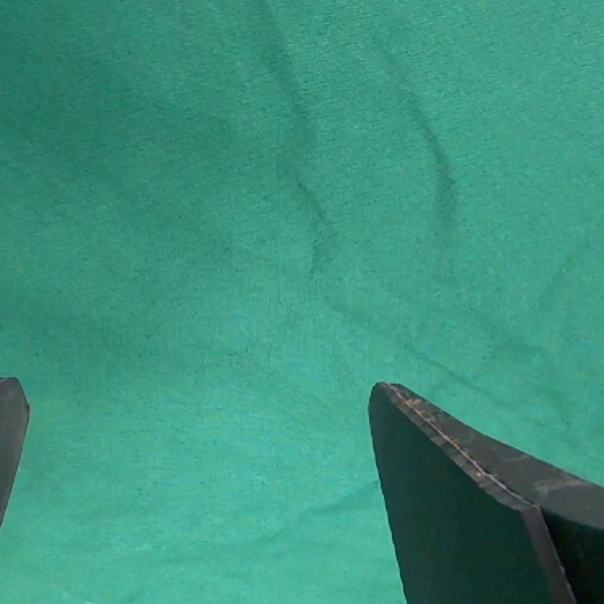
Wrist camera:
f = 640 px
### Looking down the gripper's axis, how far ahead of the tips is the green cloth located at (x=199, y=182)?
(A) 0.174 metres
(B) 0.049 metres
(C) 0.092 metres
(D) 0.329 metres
C

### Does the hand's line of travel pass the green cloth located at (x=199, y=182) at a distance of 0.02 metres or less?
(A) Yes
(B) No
A

